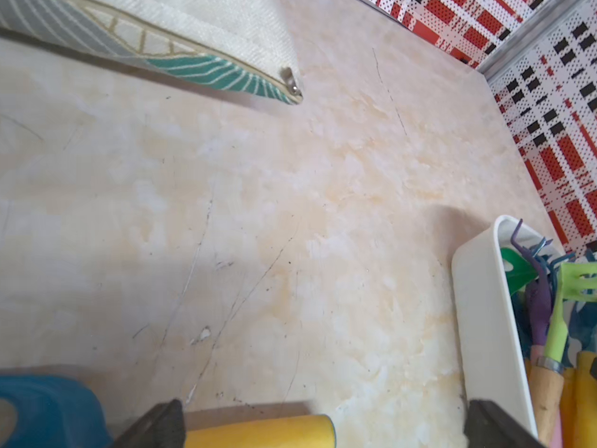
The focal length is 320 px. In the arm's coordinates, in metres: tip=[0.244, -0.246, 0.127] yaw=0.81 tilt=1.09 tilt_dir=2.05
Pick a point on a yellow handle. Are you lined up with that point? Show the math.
Yellow handle: at (257, 444)
Spot straight below the gripper: (221, 426)
Offset right in the picture ≈ 0.020 m
Offset up in the picture ≈ -0.008 m
Picture right, in the arm's axes = (cos(yaw), sin(yaw)) = (cos(0.81), sin(0.81)) = (0.689, 0.724)
Picture up, in the arm's axes = (-sin(yaw), cos(yaw)) = (-0.724, 0.689)
Move = offset right × picture right + offset up × picture up = 0.020 × (0.689, 0.724) + (-0.008) × (-0.724, 0.689) = (0.020, 0.009) m
Target = tip + move = (0.244, -0.246) + (0.020, 0.009) = (0.264, -0.237) m
Length of the move = √(0.020² + 0.009²) = 0.022 m
Lined up (within 0.02 m)? 0.022 ≥ 0.02, so no
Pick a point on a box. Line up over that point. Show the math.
Box: at (483, 301)
Spot straight below the gripper: (221, 426)
Offset right in the picture ≈ 0.223 m
Offset up in the picture ≈ 0.099 m
Picture right, in the arm's axes = (cos(yaw), sin(yaw)) = (cos(0.81), sin(0.81)) = (0.689, 0.724)
Picture up, in the arm's axes = (-sin(yaw), cos(yaw)) = (-0.724, 0.689)
Move = offset right × picture right + offset up × picture up = 0.223 × (0.689, 0.724) + 0.099 × (-0.724, 0.689) = (0.082, 0.230) m
Target = tip + move = (0.244, -0.246) + (0.082, 0.230) = (0.326, -0.016) m
Length of the move = √(0.082² + 0.230²) = 0.244 m
Lined up already (within 0.02 m)? 0.244 ≥ 0.02, so no
